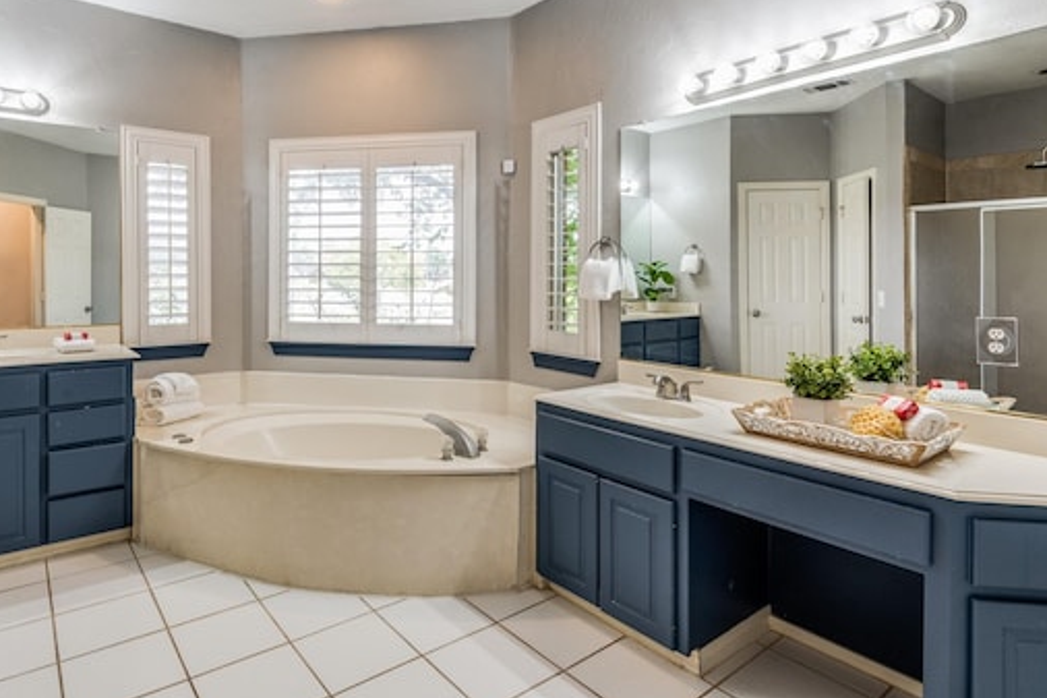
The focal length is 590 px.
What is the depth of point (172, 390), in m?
3.117
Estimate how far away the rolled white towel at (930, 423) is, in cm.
160.5
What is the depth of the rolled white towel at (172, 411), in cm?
307.6
